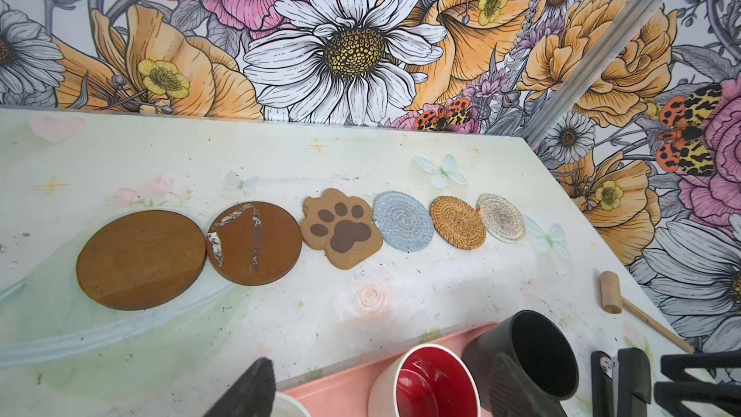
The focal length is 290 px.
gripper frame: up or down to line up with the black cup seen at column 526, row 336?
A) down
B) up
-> A
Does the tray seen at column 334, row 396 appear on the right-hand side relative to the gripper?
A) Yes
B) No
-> B
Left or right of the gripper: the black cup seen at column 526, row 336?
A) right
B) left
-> A
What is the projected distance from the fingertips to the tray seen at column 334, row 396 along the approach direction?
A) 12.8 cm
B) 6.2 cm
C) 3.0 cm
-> A
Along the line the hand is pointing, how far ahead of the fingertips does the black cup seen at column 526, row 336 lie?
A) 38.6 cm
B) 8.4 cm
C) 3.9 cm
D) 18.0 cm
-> D
